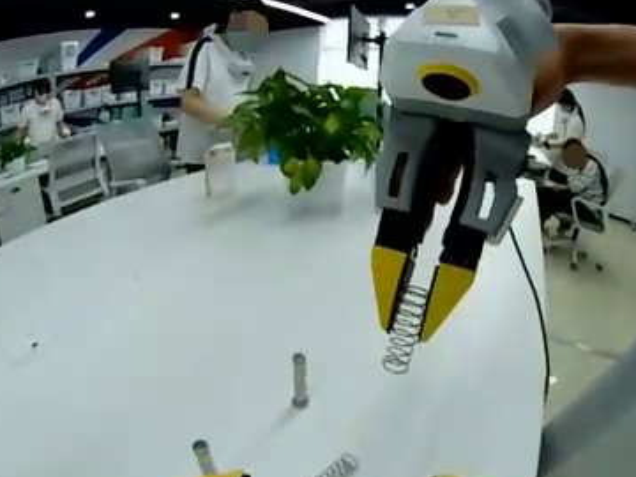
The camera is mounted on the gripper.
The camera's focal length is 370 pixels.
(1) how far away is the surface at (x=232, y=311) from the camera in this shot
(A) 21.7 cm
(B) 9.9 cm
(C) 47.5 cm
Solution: C
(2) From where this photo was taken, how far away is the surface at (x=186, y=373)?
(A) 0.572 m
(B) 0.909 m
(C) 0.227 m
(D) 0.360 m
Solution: D
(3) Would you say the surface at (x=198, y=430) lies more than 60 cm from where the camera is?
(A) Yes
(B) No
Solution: B
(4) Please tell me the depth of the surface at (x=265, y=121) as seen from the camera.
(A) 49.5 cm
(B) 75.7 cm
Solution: B
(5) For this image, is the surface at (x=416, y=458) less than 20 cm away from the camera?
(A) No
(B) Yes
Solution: A
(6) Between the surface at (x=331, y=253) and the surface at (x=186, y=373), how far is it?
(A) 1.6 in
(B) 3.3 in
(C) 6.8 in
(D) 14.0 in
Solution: D
